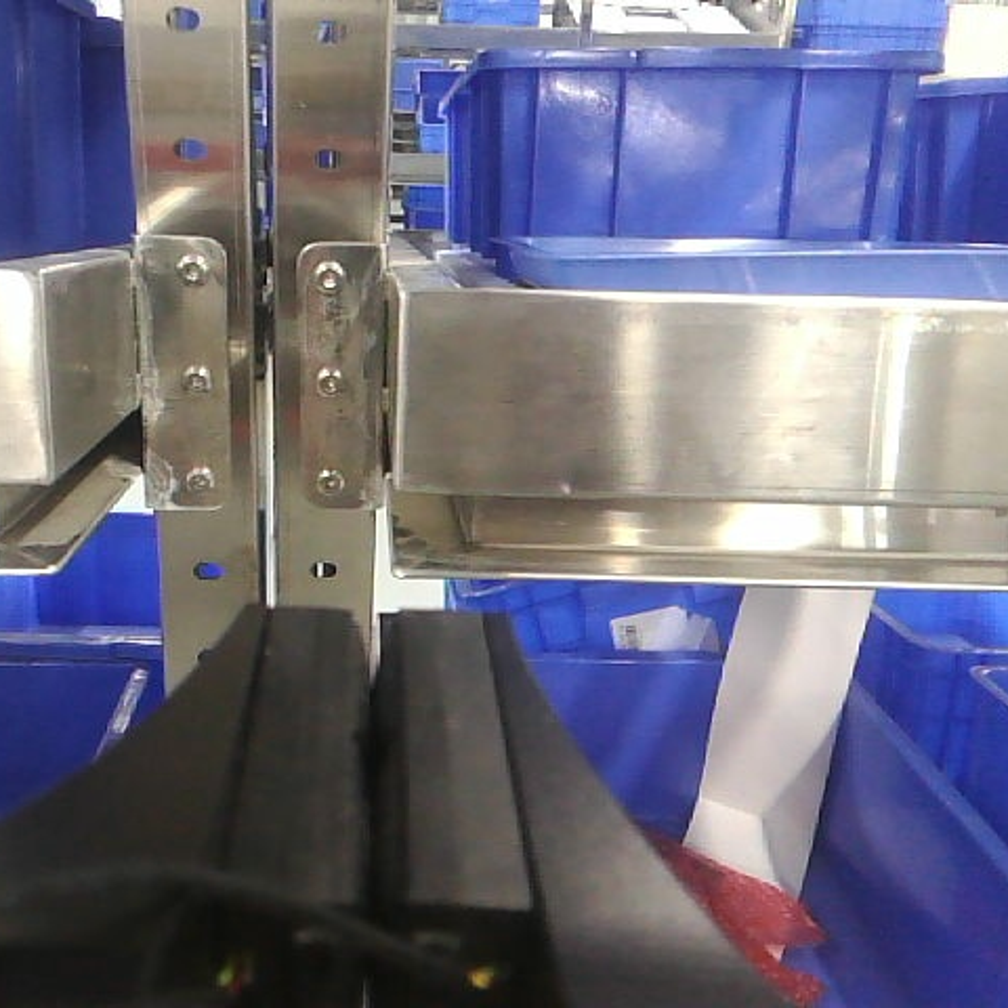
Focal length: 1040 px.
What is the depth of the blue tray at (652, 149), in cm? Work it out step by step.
True size ≈ 35.0 cm
Edges: (451, 152), (904, 147)
Apparent size = √((904 - 451)² + (152 - 147)²) = 453 px
Distance = focal length · true size / apparent size = 1040 · 35.0 / 453 = 80.4 cm
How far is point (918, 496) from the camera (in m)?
0.33
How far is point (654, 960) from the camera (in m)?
0.06
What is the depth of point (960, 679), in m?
0.95
